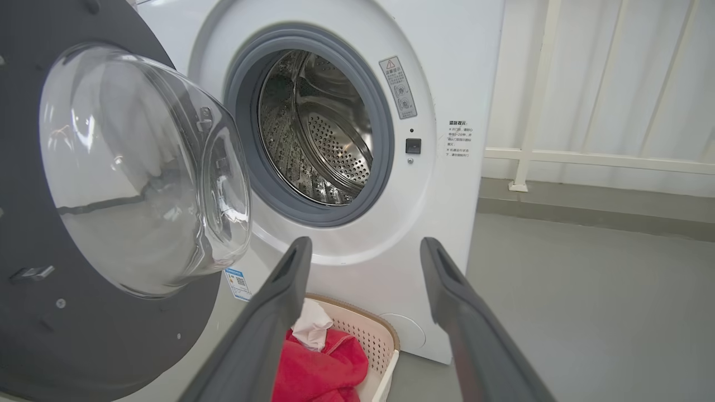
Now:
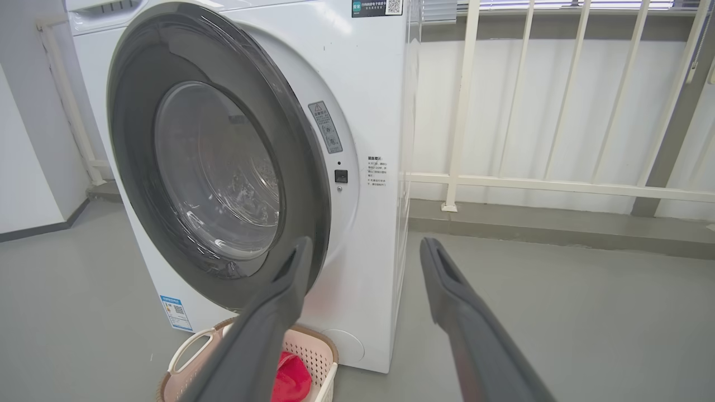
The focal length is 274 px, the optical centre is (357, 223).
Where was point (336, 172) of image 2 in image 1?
[408, 141]
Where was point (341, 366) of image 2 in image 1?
[401, 353]
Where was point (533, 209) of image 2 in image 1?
[620, 191]
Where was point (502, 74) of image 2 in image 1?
[593, 29]
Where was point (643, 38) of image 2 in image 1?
out of view
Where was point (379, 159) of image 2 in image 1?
[462, 125]
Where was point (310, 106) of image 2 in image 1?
[382, 63]
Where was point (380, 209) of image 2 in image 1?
[459, 185]
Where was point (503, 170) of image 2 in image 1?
[587, 144]
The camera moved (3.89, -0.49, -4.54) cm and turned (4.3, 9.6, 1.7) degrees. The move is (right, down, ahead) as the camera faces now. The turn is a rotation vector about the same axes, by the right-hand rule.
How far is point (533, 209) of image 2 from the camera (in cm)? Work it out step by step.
Match in image 1: (620, 191)
Lens distortion: too large to triangulate
Depth by eye ≈ 142.0 cm
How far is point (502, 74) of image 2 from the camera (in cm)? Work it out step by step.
Match in image 1: (593, 29)
Lens distortion: too large to triangulate
Depth by eye ≈ 122.8 cm
